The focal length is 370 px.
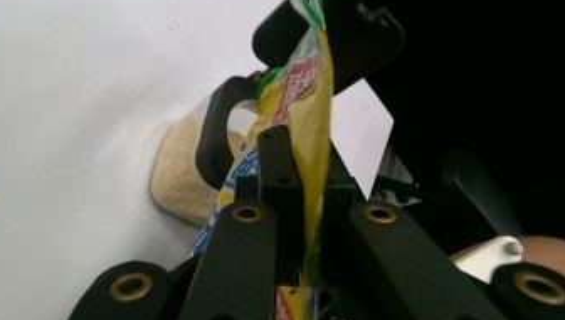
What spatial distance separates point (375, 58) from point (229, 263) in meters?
0.194

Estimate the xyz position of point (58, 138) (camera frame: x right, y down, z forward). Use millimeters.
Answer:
(-140, -13, 217)

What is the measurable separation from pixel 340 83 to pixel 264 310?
20.8cm

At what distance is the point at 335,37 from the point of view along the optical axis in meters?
0.217

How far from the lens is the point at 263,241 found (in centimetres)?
6.6

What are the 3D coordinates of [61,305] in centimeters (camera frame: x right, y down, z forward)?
(-12.2, 8.0, 19.3)

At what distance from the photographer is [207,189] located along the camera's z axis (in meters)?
0.223

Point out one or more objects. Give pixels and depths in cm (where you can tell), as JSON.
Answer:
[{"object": "container", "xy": [179, 172], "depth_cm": 23.1}, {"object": "pouch", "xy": [310, 118]}]

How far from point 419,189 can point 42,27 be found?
1.436m

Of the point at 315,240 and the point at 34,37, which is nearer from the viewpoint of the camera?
the point at 315,240

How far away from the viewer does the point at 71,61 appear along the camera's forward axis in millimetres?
236

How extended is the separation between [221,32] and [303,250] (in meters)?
0.301

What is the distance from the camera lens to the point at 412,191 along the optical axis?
1.470m

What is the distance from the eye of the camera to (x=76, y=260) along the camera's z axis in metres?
0.205

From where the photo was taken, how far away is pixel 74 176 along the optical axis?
0.713 ft

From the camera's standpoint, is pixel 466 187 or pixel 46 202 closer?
pixel 46 202

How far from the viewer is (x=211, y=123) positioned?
0.204 metres
